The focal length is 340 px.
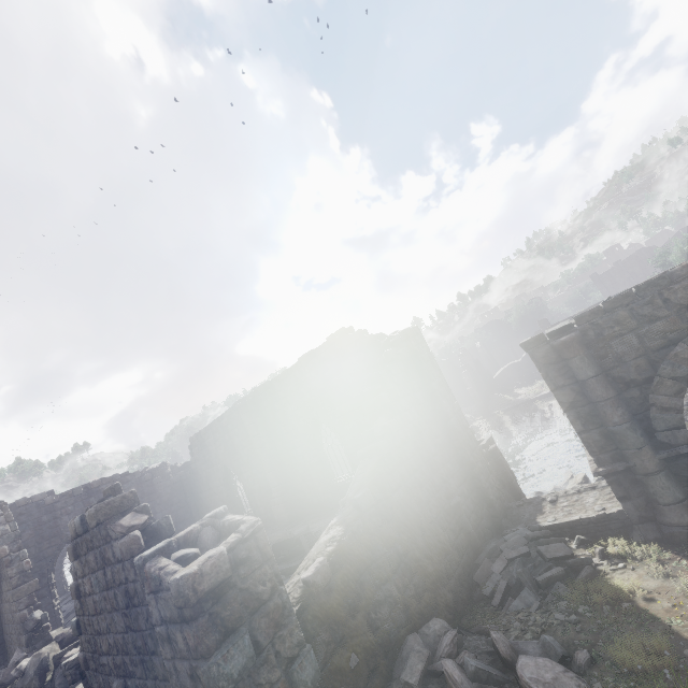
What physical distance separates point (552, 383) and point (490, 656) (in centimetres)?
634

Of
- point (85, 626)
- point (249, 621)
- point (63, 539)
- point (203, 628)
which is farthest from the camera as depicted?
point (63, 539)

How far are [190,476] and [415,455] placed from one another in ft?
62.4

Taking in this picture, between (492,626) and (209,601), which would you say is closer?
(209,601)

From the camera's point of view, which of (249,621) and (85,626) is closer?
(249,621)

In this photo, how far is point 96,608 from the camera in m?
7.46

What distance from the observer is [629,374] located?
854cm

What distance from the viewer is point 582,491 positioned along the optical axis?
10.8m

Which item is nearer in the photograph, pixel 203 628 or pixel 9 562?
pixel 203 628

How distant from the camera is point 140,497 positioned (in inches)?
853

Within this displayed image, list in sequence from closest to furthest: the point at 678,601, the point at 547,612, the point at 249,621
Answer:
the point at 249,621 → the point at 678,601 → the point at 547,612

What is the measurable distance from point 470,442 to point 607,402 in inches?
191

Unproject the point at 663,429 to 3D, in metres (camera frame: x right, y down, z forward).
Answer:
(7.60, 2.03, 8.18)

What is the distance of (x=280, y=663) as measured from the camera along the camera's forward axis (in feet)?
15.6

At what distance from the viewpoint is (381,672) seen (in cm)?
605

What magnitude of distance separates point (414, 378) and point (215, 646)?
935cm

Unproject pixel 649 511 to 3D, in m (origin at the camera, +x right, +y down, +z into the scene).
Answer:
(7.56, 4.13, 8.50)

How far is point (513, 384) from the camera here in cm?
4816

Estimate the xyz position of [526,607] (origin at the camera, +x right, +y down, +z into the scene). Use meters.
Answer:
(4.03, 5.83, 7.61)

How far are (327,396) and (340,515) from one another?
804 cm

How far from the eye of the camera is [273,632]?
16.0ft

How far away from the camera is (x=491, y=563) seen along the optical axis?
916cm

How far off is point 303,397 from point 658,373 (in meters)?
12.7
